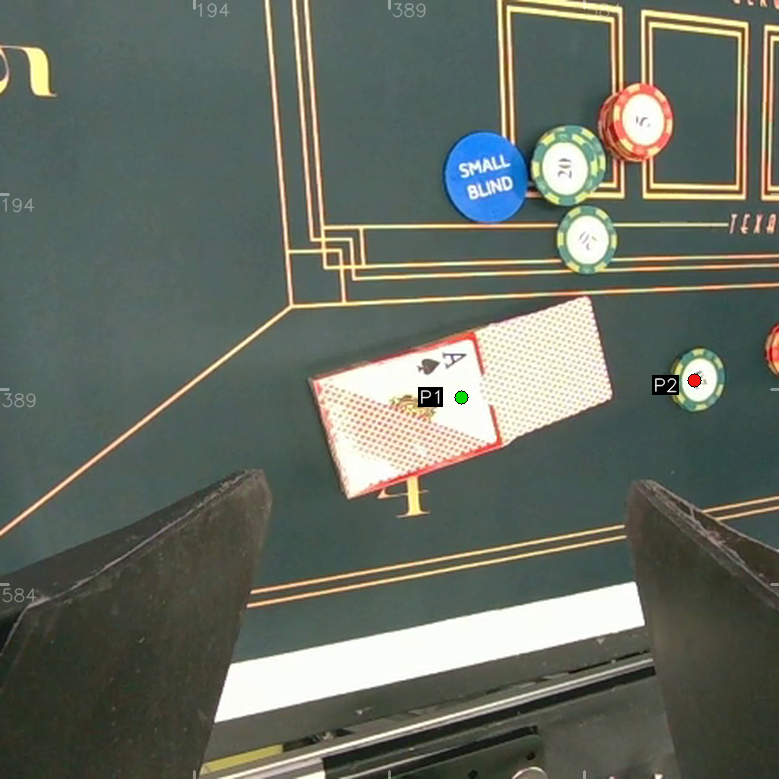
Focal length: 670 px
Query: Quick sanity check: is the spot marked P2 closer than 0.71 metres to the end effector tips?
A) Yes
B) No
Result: A) Yes
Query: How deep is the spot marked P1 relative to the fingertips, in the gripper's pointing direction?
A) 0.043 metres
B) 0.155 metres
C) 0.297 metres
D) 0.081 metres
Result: B) 0.155 metres
